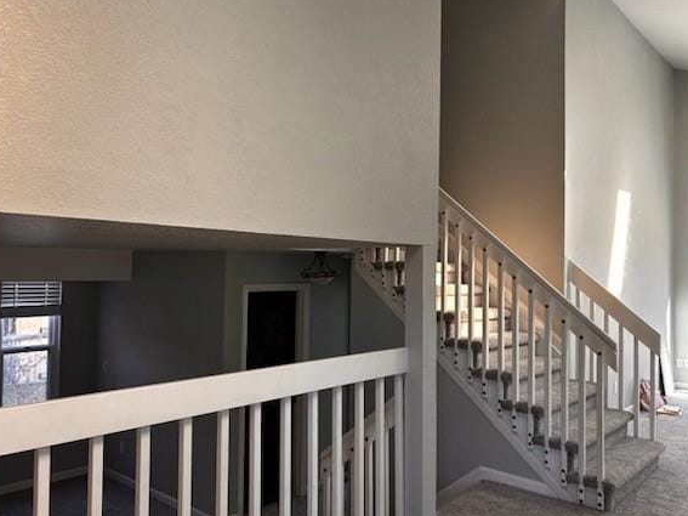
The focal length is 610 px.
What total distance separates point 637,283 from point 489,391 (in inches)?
134

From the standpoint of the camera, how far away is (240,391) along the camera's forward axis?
2.27 metres

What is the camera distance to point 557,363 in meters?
4.66

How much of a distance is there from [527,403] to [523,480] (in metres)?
0.46

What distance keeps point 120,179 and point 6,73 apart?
38 cm

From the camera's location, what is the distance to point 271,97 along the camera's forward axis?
212cm

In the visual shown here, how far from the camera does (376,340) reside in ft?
16.3

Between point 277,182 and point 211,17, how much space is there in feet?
1.90

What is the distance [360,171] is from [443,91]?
357cm

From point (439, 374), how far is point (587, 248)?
207cm

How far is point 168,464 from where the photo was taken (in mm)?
6283

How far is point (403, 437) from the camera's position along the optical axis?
3.04 m

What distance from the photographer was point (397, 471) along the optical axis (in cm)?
300

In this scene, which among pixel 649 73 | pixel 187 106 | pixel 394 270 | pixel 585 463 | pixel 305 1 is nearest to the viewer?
pixel 187 106

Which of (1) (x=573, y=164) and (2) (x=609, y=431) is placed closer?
(2) (x=609, y=431)

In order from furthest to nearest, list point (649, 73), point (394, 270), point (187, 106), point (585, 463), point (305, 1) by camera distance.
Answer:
point (649, 73) > point (394, 270) > point (585, 463) > point (305, 1) > point (187, 106)

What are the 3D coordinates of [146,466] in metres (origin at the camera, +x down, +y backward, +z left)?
(0.67, -1.99, 0.63)

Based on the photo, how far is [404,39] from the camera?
2.80m

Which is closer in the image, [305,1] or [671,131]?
[305,1]

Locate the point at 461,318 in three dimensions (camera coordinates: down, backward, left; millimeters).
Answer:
(429, -4332, -833)

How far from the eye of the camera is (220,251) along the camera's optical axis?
18.1 feet

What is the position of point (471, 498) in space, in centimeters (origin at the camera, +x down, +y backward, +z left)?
(139, -355, -74)
